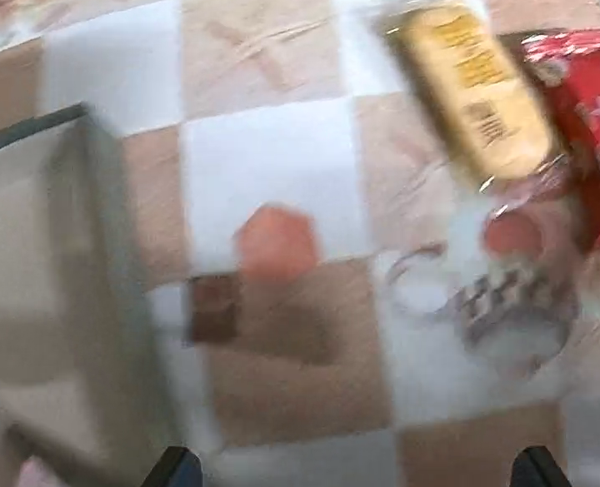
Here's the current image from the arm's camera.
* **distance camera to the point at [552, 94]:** 8.3 in.
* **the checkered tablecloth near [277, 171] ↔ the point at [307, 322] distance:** 2.4 in.
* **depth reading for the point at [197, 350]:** 7.7 in.
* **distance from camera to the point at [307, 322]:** 7.7 in.
